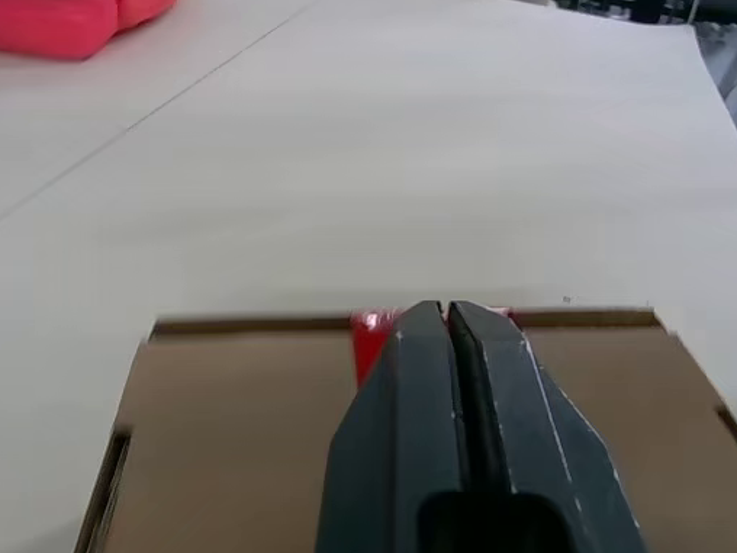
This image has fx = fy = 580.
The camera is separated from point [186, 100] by 43.2 centimeters.
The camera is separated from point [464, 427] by 6.5 centimeters.
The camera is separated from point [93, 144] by 37.8 centimeters.
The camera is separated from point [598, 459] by 6.0 centimeters.
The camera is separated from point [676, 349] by 16.2 centimeters.
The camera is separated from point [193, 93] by 44.2 centimeters.
